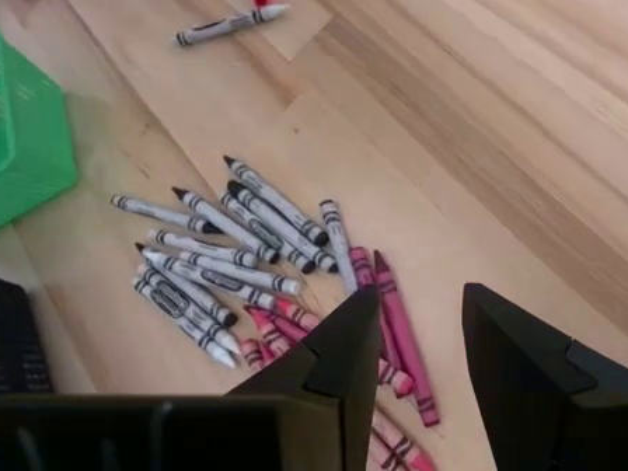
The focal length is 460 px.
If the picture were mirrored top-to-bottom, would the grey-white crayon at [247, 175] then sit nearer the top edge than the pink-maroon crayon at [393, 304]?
No
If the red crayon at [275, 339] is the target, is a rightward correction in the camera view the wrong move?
Yes
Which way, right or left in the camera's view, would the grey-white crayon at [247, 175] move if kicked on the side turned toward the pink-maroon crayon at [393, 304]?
Left
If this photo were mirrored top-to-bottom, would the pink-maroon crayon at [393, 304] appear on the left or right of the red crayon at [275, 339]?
Right
